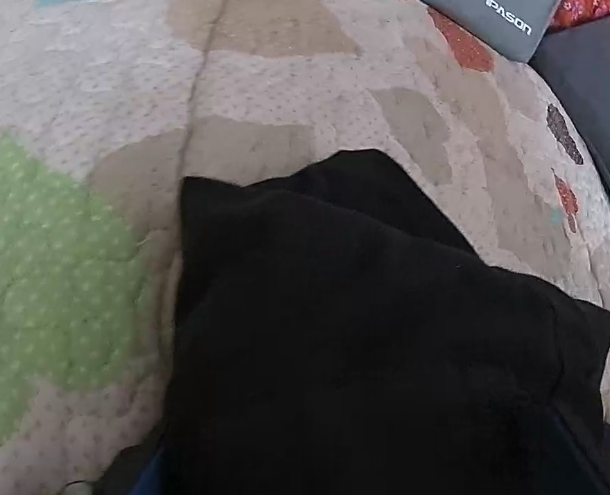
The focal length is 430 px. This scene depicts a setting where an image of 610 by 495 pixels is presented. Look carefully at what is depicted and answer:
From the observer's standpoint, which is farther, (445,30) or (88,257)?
(445,30)

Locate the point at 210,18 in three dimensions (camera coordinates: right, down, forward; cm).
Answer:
(-5.3, -11.9, 19.6)

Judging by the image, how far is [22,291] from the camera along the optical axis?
10.3cm

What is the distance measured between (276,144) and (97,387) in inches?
4.54

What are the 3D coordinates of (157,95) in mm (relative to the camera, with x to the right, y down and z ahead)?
(-61, -62, 158)

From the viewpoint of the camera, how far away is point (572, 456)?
0.07 meters

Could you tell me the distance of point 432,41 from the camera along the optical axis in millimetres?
314

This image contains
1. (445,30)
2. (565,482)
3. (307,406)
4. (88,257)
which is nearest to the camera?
(565,482)

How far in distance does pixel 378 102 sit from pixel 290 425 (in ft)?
0.61

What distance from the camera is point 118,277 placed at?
120mm

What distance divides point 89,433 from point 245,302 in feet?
0.18

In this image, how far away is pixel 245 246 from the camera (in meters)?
0.12

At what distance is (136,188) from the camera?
136mm

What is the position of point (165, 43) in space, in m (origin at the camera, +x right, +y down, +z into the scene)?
(-0.067, -0.094, 0.174)

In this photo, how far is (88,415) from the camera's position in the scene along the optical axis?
0.320ft

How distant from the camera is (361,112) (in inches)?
8.35

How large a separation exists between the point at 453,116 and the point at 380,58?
6.5cm

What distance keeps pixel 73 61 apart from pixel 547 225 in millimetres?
321

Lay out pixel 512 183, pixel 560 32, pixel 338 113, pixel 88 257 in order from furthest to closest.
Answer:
pixel 560 32, pixel 512 183, pixel 338 113, pixel 88 257

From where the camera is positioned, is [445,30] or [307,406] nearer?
[307,406]

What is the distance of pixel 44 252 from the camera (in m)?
0.11

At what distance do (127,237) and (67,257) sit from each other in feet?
0.07

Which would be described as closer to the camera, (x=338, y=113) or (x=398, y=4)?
(x=338, y=113)
